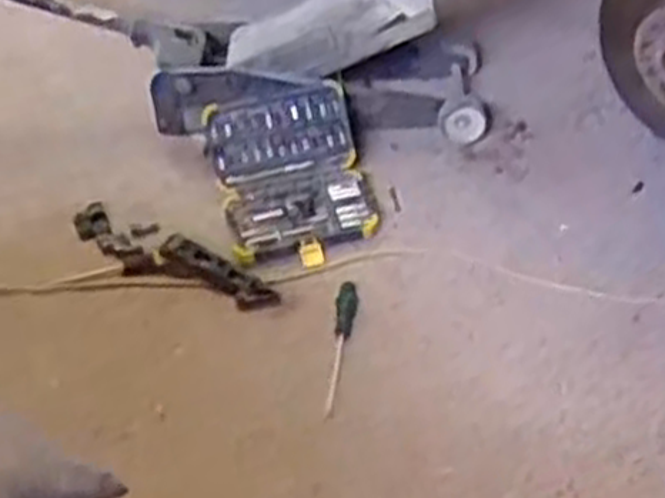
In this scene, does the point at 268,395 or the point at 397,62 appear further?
the point at 397,62

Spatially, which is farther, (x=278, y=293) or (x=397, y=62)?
(x=397, y=62)

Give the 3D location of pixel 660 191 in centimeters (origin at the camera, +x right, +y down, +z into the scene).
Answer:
(55.9, -9.6, 192.9)

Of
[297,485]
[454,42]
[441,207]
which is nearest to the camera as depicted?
[297,485]

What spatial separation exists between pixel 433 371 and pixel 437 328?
89 millimetres

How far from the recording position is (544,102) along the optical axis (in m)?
2.103

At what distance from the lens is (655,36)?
5.050 ft

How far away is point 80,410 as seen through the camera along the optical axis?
5.354 feet

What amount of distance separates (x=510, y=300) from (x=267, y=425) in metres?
0.443

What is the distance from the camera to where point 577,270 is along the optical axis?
181.8 centimetres

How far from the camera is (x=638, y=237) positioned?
186.8cm

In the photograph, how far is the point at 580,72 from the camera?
7.060 feet

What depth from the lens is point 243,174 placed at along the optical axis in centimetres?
195.6

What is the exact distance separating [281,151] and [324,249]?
0.207 metres

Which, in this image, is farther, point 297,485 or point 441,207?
point 441,207

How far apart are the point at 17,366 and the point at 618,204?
102.5 cm

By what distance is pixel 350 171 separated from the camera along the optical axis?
195.1 centimetres

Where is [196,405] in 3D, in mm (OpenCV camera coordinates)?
(-200, 230, 1635)

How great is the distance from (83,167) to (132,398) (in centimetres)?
57.9

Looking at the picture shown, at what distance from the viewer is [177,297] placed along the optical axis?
70.90 inches

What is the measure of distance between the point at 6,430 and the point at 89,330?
0.834 metres

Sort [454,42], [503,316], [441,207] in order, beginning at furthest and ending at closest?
1. [454,42]
2. [441,207]
3. [503,316]

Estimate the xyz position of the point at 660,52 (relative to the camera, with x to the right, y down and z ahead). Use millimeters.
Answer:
(443, -265, 1545)
